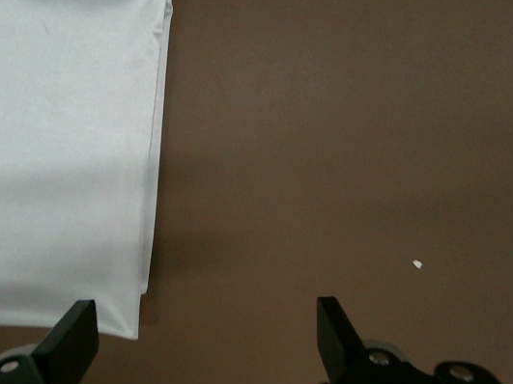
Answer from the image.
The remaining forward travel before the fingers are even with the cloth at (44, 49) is 20 cm.
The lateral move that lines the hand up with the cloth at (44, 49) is 16 cm to the left.
